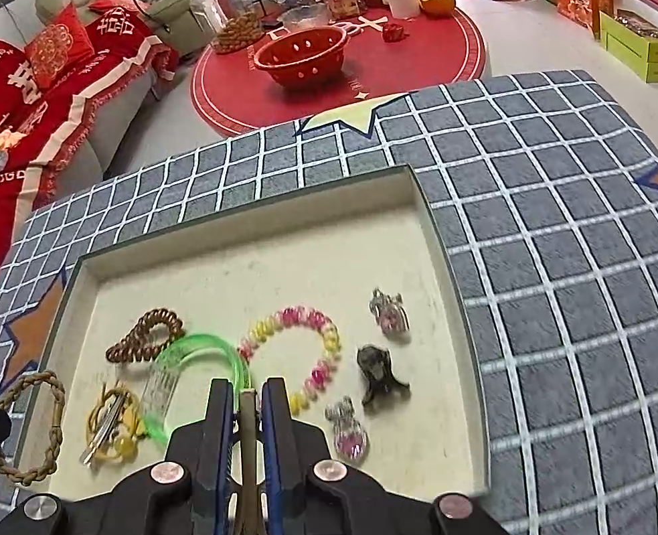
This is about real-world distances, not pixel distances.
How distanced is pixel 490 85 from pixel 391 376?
32.0cm

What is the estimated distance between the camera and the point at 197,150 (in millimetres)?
435

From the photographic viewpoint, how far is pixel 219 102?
78.5cm

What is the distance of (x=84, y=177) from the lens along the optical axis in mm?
1226

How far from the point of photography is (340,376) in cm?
22.7

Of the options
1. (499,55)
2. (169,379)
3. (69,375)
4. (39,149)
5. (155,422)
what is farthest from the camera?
(499,55)

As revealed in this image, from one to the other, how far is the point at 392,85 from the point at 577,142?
410 mm

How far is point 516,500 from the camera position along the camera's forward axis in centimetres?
16.4

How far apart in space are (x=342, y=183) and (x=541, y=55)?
5.502ft

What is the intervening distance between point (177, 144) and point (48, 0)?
1524mm

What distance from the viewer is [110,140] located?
4.752ft

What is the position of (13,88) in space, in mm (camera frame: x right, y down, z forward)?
(-1504, -943, 1461)

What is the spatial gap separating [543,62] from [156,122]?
71.61 inches

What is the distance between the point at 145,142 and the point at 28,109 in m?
0.627

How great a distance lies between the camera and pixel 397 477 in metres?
0.186

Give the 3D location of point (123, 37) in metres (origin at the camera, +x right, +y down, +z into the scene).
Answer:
(-0.953, -1.179, 1.636)

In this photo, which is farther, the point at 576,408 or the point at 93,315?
the point at 93,315

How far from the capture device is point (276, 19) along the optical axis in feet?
3.293

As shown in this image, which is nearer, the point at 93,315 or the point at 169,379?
the point at 169,379

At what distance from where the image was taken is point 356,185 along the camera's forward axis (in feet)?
0.937

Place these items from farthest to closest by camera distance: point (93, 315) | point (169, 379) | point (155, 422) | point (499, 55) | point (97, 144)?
1. point (499, 55)
2. point (97, 144)
3. point (93, 315)
4. point (169, 379)
5. point (155, 422)

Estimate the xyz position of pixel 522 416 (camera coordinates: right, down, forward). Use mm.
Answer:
(105, 74, 189)

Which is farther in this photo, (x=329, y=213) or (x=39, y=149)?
(x=39, y=149)
